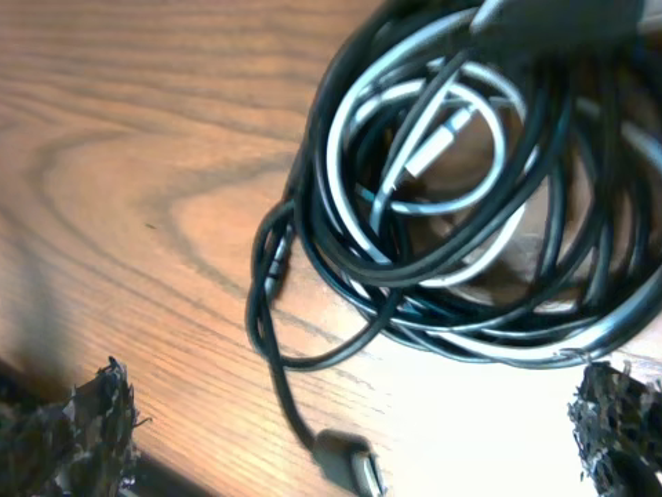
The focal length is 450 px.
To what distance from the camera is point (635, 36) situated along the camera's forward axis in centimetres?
10.7

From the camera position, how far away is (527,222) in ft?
0.434

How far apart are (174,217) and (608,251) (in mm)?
179

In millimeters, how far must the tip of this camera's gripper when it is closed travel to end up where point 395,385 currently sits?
82

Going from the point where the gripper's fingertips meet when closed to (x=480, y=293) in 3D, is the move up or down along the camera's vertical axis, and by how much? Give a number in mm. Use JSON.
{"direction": "up", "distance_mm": 20}

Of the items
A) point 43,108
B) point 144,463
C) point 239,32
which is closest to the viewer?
point 239,32

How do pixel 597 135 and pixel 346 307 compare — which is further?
pixel 346 307

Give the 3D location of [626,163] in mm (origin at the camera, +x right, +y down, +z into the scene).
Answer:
(78, -22, 115)

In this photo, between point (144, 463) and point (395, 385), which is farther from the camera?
point (144, 463)

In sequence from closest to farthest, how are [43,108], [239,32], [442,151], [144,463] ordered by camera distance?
1. [442,151]
2. [239,32]
3. [43,108]
4. [144,463]

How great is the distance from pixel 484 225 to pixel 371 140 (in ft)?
0.152

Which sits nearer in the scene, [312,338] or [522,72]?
[522,72]

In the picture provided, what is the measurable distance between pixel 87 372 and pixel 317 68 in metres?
0.256

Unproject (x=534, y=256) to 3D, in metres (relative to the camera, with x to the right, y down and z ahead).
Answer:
(0.062, 0.002, 0.134)

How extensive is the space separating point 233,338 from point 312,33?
138mm

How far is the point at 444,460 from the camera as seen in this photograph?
0.553 feet

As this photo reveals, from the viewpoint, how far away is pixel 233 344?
0.707 feet

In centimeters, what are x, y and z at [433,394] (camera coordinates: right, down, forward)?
(3.8, 5.4, 16.4)

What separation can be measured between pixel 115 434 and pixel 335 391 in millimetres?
112

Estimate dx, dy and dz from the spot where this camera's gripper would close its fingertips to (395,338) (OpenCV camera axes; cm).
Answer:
(2.0, -0.3, 6.1)

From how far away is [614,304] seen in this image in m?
0.119

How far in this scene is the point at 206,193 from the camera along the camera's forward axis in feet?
0.658

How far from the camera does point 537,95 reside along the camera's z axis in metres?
0.113

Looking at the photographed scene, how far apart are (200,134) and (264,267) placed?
2.50 inches

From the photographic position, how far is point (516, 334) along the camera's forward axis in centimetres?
13.2

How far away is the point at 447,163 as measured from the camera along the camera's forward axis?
0.141 m

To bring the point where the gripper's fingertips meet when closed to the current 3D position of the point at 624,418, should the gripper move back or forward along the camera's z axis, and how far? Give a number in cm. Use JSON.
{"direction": "back", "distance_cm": 2.5}
